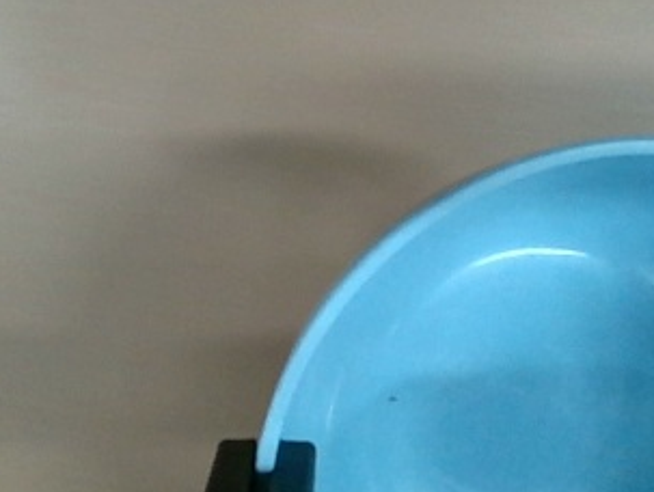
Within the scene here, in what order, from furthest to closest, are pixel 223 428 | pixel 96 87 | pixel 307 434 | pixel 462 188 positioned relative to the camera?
pixel 223 428 > pixel 96 87 > pixel 307 434 > pixel 462 188

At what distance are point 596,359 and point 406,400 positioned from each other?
0.043 metres

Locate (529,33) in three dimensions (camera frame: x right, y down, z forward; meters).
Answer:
(0.056, -0.059, 0.229)

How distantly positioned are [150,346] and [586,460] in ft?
0.388

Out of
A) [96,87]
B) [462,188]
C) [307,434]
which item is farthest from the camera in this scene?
[96,87]

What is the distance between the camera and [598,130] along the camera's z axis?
0.236 m

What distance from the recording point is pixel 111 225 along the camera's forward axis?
0.228 meters

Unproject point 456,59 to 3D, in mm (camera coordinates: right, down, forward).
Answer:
(36, -51, 228)

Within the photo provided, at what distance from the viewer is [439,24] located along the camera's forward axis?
0.741ft

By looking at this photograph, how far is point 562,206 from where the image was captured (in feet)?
0.560

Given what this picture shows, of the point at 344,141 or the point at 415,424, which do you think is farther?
the point at 344,141

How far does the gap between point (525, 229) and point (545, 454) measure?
0.173ft

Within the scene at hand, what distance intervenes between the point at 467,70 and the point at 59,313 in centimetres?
13.1

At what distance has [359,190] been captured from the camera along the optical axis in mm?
232

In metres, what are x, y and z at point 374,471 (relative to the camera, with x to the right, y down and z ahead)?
(0.010, 0.049, 0.186)

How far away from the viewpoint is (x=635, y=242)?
17.5 cm

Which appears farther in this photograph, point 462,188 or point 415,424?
point 415,424

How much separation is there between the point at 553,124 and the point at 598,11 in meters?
0.033

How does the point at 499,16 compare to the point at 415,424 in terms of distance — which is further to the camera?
the point at 499,16

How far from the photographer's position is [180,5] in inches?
8.61

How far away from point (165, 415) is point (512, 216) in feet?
0.394

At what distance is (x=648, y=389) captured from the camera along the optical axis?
0.186 meters

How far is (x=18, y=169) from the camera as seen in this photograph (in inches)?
8.76
